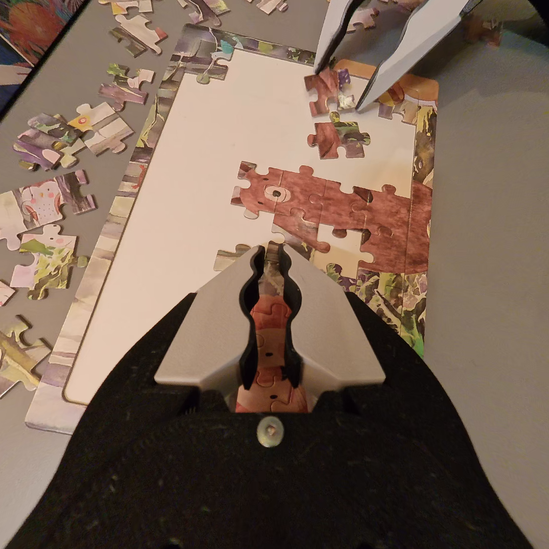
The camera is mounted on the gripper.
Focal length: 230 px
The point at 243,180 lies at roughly 16.4 centimetres from the camera.
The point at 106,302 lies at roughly 14.0 centimetres from the camera.
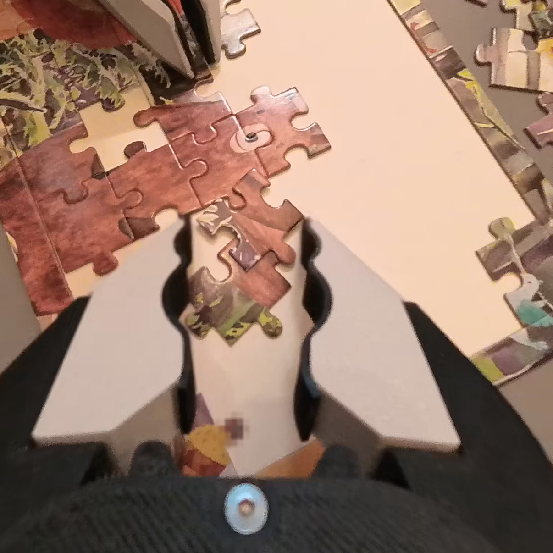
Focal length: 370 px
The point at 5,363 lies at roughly 14.0 centimetres from the camera.
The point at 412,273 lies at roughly 15.7 centimetres from the camera.
